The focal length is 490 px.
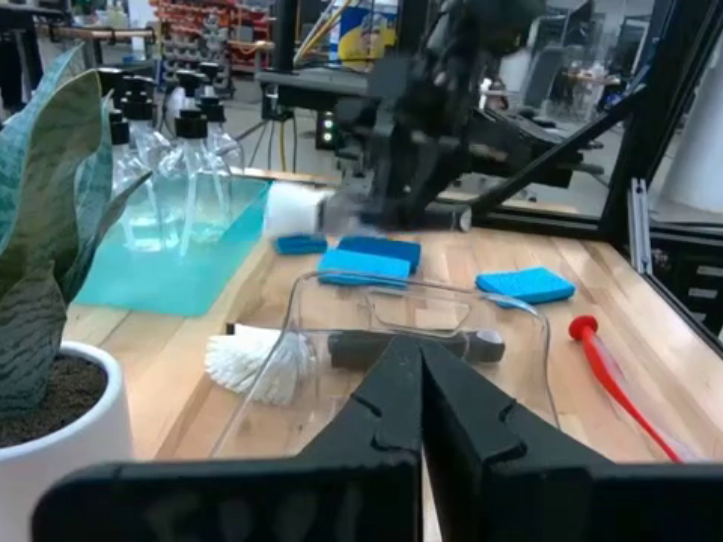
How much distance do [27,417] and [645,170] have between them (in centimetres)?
77.4

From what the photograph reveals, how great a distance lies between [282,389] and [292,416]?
0.102ft

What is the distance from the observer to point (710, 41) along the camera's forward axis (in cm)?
63.5

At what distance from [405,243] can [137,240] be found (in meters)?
0.326

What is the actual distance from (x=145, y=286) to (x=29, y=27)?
3.401m

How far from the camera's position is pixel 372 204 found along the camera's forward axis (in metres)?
0.447

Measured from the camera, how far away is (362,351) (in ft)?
1.477

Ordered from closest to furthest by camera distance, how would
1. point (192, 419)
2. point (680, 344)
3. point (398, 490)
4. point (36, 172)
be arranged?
point (398, 490)
point (36, 172)
point (192, 419)
point (680, 344)

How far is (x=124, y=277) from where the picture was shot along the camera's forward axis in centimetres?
47.8

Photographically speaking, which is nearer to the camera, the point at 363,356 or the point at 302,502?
the point at 302,502

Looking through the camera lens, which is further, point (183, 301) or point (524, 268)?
point (524, 268)

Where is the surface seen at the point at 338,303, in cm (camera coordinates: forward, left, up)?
(52.9, 2.5, -3.5)

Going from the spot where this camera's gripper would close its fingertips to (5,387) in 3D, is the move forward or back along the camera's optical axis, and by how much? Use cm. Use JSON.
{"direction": "forward", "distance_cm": 13.0}

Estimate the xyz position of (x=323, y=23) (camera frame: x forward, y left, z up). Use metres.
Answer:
(1.183, 0.092, 0.599)

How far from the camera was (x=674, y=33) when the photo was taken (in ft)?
2.048

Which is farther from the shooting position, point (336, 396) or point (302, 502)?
point (336, 396)

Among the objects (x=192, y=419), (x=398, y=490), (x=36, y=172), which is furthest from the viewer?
(x=192, y=419)

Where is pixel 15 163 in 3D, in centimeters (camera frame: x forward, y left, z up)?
(22.2, 15.5, 4.8)

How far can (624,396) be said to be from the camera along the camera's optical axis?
0.415m

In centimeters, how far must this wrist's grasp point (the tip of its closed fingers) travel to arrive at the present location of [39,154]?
15.6

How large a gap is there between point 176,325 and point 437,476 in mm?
435

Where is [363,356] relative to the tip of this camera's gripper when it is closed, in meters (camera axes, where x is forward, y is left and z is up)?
(0.338, 0.012, -0.058)

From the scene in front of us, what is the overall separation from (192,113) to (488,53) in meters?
0.284

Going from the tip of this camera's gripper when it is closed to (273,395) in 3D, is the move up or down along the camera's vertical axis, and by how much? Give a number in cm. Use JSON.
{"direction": "down", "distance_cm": 8.2}

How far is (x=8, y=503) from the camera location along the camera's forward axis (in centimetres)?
24.8

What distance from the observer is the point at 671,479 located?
3.5 cm

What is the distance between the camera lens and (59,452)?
250mm
